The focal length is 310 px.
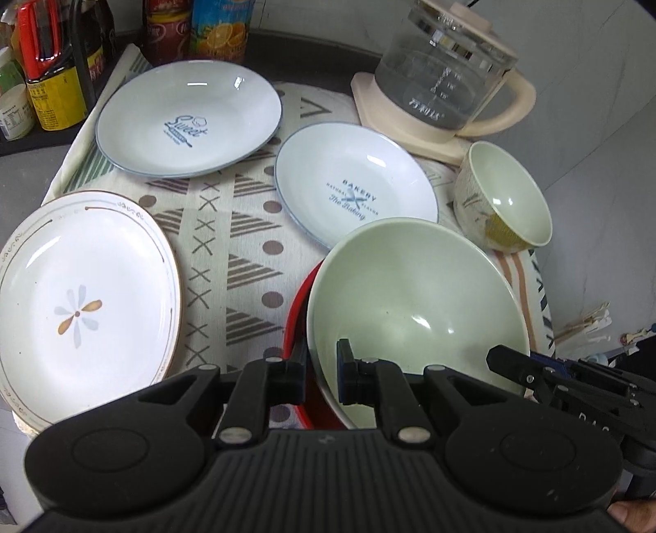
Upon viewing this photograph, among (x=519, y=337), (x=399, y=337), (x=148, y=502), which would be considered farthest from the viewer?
(x=399, y=337)

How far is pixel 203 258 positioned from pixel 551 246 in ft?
3.33

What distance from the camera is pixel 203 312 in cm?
22.0

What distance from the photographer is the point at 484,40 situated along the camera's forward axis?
0.21 metres

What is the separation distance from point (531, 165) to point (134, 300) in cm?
94.0

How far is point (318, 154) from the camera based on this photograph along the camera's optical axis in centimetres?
29.8

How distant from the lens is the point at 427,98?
0.29 metres

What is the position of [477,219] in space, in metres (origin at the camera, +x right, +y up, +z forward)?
(0.164, 0.058, 0.296)

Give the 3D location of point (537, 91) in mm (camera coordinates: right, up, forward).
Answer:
(449, 385, 440)

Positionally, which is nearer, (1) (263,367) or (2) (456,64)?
(1) (263,367)

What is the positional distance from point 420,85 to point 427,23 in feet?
0.25

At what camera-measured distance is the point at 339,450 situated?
0.06 m

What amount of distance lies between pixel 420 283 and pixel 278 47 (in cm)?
38.2

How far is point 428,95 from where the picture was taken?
287 mm

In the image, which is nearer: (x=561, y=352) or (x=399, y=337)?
(x=399, y=337)

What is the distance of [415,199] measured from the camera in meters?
0.31

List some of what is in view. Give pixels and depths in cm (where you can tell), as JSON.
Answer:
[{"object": "patterned cloth", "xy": [230, 230], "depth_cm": 25.1}, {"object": "large pale green bowl", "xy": [414, 304], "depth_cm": 22.0}, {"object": "red dish", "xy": [297, 312]}, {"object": "glass kettle", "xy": [443, 78]}, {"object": "small green bowl", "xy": [506, 201], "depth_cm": 35.9}, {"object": "flower-print plate", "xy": [82, 304], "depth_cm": 18.4}]

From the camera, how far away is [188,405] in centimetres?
6.8
